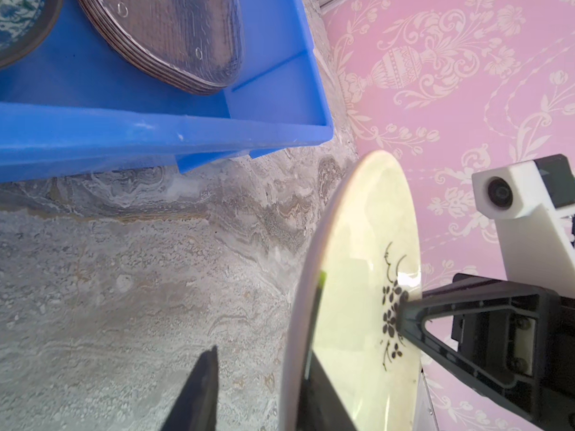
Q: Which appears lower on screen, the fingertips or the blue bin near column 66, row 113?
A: The fingertips are lower in the photo.
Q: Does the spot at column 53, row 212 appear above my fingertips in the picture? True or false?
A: True.
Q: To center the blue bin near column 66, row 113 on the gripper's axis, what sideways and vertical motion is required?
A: The in-plane displacement from the gripper axis to the blue bin near column 66, row 113 amounts to 5.3 cm left and 6.4 cm up.
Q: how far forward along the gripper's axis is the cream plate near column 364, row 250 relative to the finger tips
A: Close to 6.4 cm.
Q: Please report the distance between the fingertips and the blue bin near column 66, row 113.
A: The fingertips are 8.7 cm from the blue bin near column 66, row 113.
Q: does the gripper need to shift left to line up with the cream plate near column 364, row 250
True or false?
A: False.
